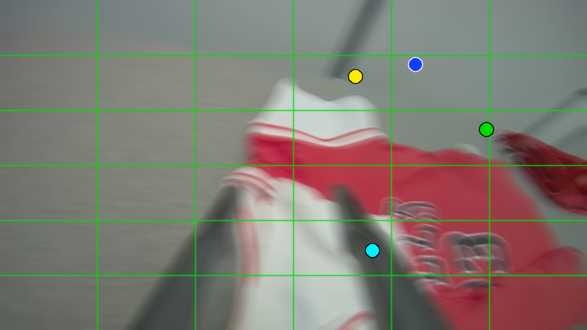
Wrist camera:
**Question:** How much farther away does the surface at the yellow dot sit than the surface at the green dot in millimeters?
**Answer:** About 253 millimetres.

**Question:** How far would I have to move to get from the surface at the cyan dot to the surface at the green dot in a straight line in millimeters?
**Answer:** That's roughly 585 millimetres.

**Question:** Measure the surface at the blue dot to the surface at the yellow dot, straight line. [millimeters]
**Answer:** Close to 195 millimetres.

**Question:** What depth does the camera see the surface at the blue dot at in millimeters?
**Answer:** About 714 millimetres from the camera.

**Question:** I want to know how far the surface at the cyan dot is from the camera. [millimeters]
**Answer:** Estimated at 70 millimetres.

